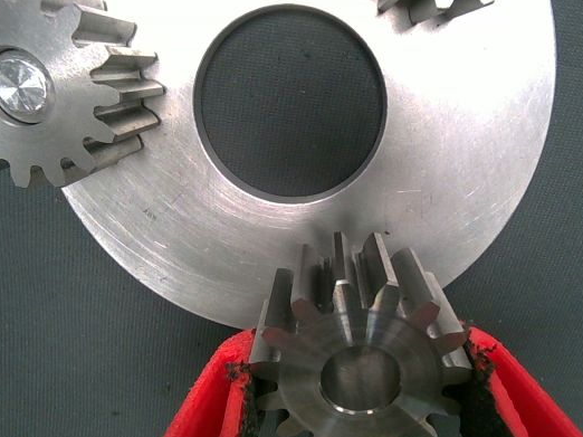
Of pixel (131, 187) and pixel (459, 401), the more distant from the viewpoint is pixel (131, 187).
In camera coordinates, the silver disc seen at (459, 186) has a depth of 4.8 in.
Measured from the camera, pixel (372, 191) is 4.8 in away.
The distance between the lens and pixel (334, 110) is 4.9 in.
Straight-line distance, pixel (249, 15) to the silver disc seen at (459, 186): 2.9 in.
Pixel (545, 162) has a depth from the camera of 4.8 in.
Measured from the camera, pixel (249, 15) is 4.5 in away.
